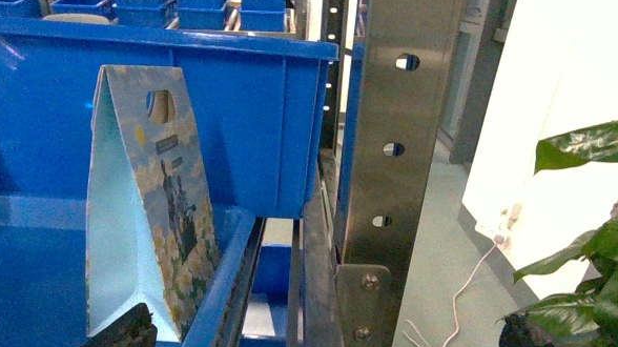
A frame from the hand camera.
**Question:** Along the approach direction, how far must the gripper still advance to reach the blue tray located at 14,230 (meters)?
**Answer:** Close to 0.265 metres.

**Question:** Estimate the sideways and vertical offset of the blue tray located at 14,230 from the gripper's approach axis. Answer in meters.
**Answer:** The gripper should go 0.278 metres left and 0.139 metres down.

